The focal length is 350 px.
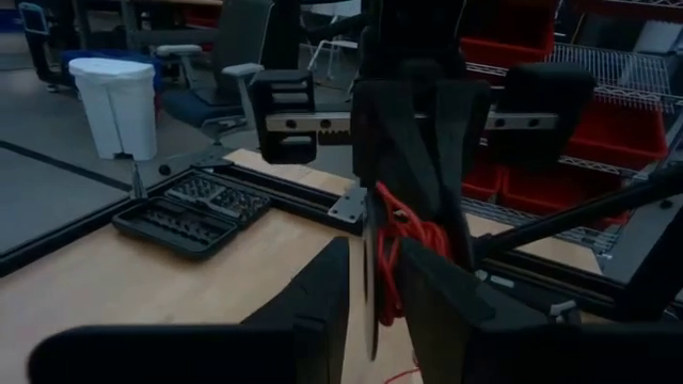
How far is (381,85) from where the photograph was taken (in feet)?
0.58

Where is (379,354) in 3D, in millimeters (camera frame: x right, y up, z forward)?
(39, -174, 374)

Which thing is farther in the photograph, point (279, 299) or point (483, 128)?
point (483, 128)

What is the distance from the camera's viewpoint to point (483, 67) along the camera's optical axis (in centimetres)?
150.2

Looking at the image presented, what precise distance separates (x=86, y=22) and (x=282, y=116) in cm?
372.0

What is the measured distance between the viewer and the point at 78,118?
2854 millimetres

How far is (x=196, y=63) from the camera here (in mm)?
2353

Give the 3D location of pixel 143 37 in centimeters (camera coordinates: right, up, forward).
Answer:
(-163.4, 128.3, 279.0)

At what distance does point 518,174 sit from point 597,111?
1.524 feet

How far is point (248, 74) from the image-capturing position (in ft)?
5.92

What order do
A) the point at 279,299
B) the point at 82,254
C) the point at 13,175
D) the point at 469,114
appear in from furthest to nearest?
the point at 13,175 > the point at 82,254 > the point at 469,114 > the point at 279,299

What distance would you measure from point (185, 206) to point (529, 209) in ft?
5.29

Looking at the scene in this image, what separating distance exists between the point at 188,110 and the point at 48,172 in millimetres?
1007

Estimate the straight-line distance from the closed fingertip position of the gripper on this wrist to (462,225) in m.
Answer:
0.05

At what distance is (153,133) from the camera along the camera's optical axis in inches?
92.19

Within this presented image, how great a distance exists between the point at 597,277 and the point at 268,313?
0.60 metres

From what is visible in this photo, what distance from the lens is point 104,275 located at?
0.42 meters

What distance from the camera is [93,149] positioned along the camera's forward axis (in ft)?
7.87

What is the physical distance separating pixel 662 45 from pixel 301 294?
97.75 inches

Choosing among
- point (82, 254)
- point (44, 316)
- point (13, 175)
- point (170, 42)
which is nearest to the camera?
point (44, 316)

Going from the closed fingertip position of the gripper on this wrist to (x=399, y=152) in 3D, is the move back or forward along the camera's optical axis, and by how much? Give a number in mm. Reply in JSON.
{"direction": "forward", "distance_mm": 53}

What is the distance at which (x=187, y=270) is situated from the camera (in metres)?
0.45

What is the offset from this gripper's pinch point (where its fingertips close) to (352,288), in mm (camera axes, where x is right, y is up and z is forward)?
(2, -105, 347)

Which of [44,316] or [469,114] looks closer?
[469,114]

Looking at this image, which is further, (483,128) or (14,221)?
(14,221)

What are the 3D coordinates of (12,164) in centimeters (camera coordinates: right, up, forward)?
(-202.6, 18.4, 209.0)

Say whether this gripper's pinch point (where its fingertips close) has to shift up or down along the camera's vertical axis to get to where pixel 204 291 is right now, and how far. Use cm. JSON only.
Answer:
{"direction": "down", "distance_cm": 10.0}
